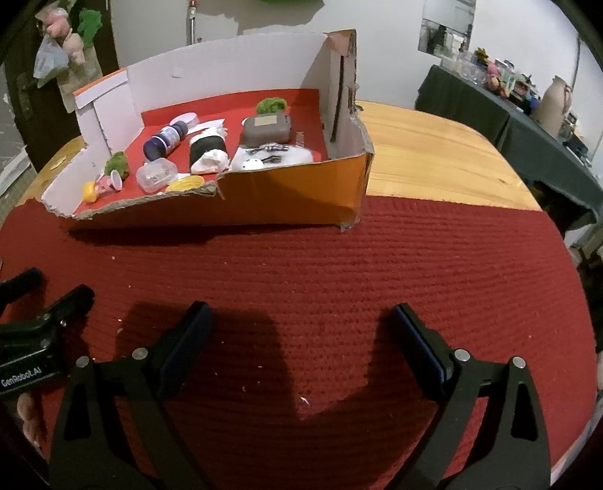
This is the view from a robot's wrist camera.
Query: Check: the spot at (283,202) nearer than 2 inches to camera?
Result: No
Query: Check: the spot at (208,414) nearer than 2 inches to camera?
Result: No
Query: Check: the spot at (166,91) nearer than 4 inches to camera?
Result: No
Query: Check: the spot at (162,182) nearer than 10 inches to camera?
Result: Yes
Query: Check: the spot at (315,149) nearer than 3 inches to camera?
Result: No
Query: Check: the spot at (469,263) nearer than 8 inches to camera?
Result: Yes
